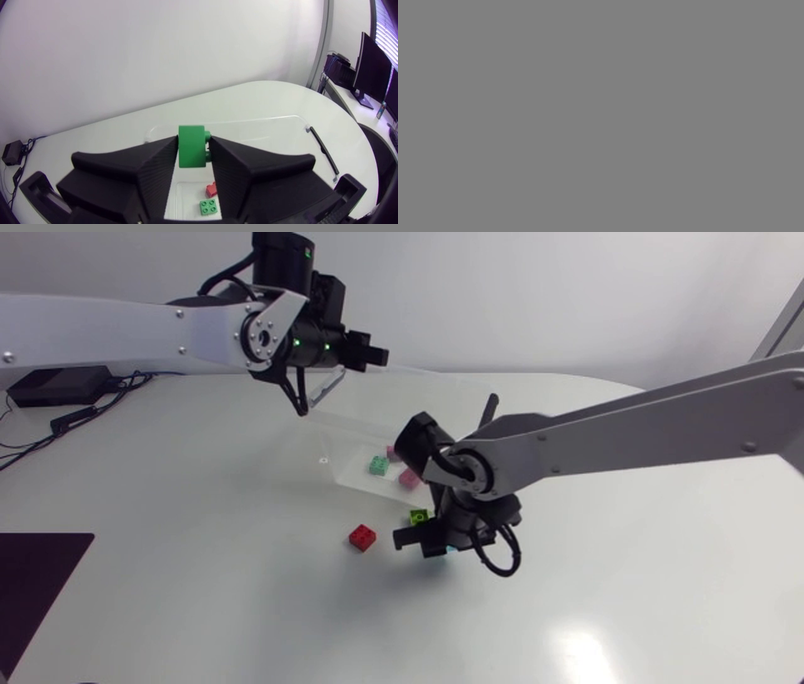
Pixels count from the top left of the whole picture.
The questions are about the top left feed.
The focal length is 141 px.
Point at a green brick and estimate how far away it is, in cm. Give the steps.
Location: (191, 156)
Endpoints: (178, 146), (205, 146)
Span in pixels = 205 - 178 = 27 px
Real span ~ 2.0 cm
Distance from the camera = focal length * real span / span in pixels = 141 * 2.0 / 27 = 10.4 cm
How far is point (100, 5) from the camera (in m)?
0.271
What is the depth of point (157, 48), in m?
0.435
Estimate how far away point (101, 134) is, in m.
0.408
